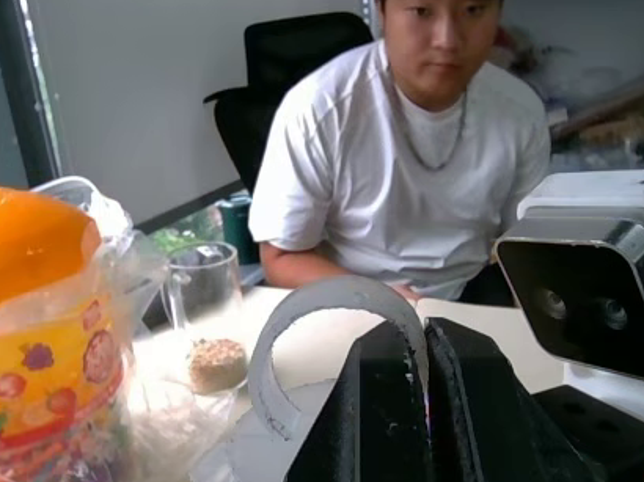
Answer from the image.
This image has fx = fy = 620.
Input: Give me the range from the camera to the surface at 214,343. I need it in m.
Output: 0.532 m
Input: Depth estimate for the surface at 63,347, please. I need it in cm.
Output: 36.8 cm
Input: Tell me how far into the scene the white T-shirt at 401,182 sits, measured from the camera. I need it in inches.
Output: 37.2 in
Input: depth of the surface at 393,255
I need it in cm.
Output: 98.7 cm
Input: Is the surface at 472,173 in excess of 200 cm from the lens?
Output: No
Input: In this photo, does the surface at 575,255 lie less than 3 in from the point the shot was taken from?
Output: No
